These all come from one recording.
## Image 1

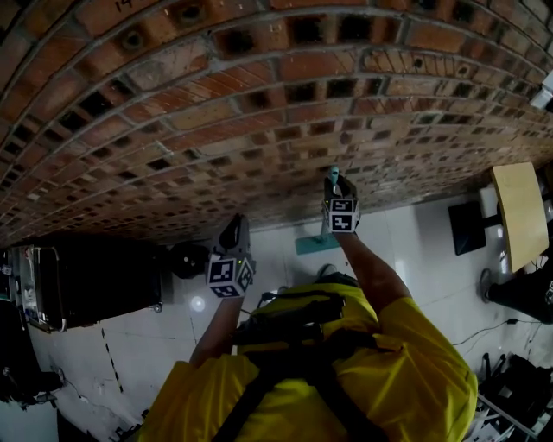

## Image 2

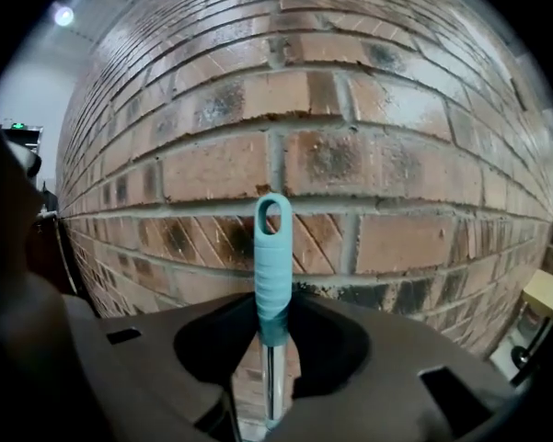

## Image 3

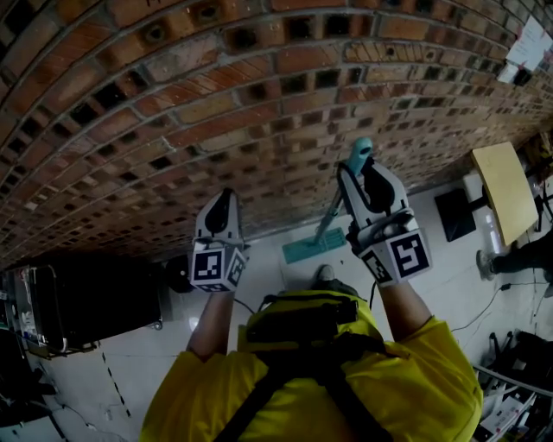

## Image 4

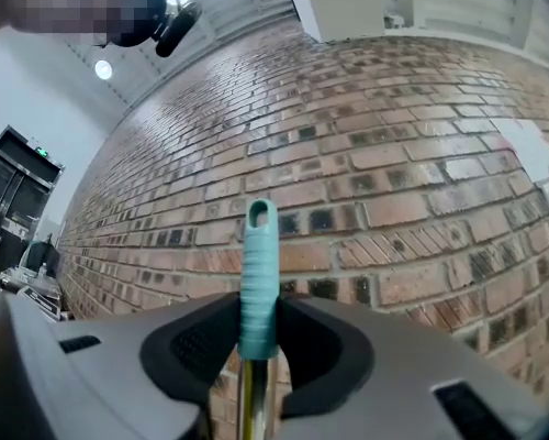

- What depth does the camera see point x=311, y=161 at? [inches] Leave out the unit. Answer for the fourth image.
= 13.6
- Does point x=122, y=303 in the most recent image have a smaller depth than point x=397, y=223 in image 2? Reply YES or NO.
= NO
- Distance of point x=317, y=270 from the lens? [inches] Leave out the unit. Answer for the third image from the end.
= 4.4
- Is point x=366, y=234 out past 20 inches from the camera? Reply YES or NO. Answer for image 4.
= NO
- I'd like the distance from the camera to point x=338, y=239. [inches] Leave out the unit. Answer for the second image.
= 4.0
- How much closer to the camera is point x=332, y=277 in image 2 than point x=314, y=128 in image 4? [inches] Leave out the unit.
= 10.7
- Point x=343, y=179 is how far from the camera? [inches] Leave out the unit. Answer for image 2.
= 3.7
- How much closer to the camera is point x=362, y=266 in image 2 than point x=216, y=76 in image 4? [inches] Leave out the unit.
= 32.4
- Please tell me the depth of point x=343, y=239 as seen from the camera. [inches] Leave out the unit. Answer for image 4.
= 10.4
